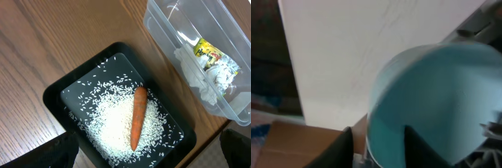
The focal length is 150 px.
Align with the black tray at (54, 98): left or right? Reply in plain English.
left
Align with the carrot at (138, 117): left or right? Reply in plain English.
left
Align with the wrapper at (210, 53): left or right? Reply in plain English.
right
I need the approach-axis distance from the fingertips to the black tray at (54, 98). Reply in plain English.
178 millimeters or so.
